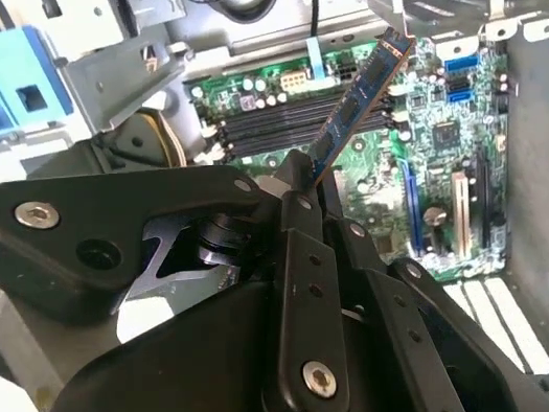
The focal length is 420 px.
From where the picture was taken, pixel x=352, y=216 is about 14.9 inches away.
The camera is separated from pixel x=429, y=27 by 7.5 inches.
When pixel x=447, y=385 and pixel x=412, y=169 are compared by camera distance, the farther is pixel x=412, y=169.
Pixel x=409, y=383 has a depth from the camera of 2.7 inches.
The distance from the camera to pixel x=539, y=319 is 13.4 inches.
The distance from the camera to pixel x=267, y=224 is 4.4 inches.
